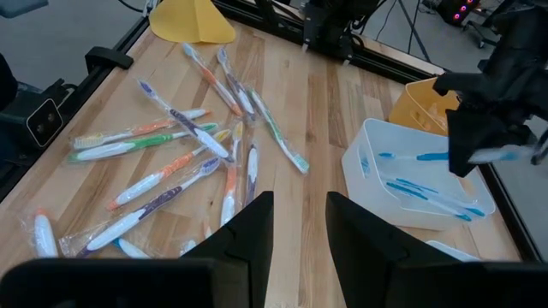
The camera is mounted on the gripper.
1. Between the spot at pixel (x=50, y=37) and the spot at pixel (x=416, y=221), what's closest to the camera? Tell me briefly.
The spot at pixel (x=416, y=221) is closest.
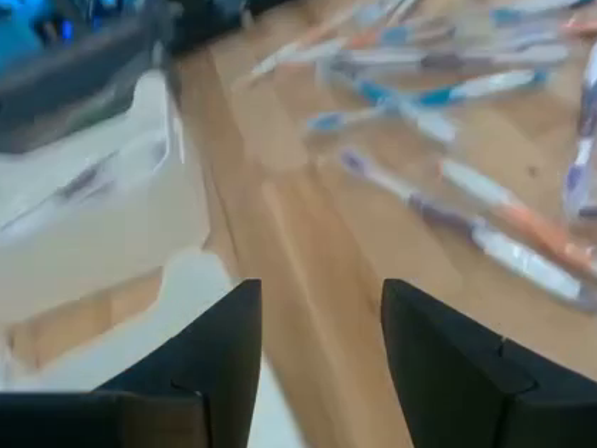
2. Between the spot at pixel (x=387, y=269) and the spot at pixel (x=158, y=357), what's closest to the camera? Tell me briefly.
The spot at pixel (x=158, y=357) is closest.
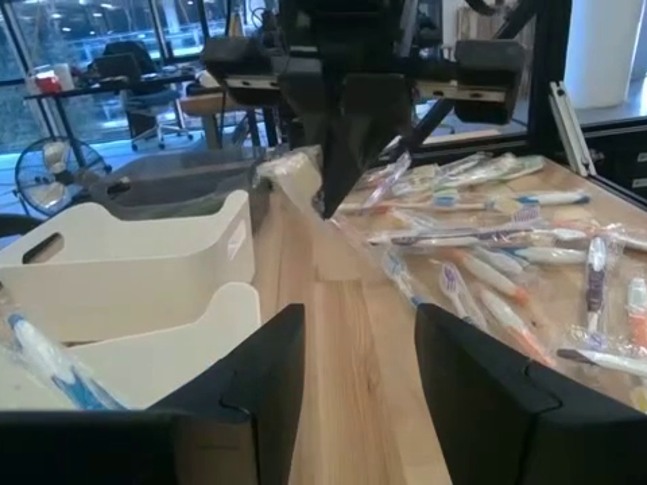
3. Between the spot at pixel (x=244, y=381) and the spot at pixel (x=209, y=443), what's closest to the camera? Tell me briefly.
The spot at pixel (x=209, y=443) is closest.
